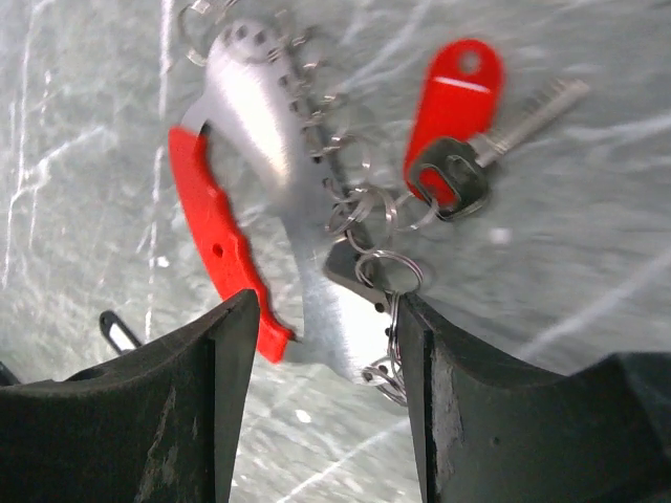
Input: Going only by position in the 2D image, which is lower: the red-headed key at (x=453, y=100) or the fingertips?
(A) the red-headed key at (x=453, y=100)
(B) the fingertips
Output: (B)
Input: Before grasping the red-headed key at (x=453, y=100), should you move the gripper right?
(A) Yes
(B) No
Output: (A)
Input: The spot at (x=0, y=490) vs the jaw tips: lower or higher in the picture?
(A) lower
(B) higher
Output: (A)
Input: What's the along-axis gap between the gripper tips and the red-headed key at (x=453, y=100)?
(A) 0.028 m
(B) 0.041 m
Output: (A)
